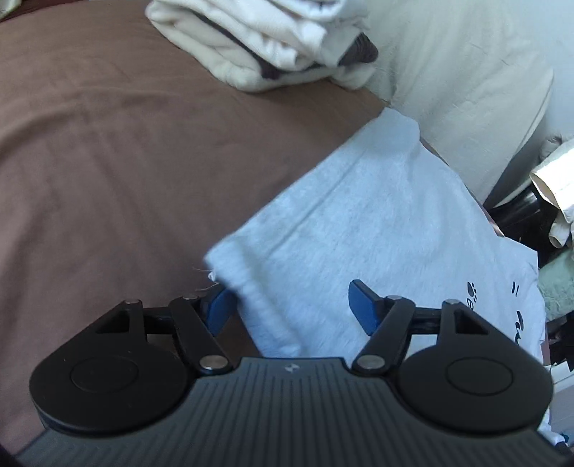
Estimate the distance from the camera to the spot at (410, 114). Answer in mm. Answer: 695
what is distance of the spot at (201, 280) to the camera
Answer in mm. Answer: 142
Tell me the depth offset from the spot at (413, 438) to the spot at (399, 266). Answer in mm. Answer: 195
Tell me how far into the scene the spot at (187, 288) sits, measured from the camera. Answer in mm. Answer: 135
I'd like the distance from the camera to the spot at (89, 163). Answer in mm. Answer: 136
Tell me how far into the scene the spot at (389, 331) sits, measured from the camera. Answer in mm. Answer: 75
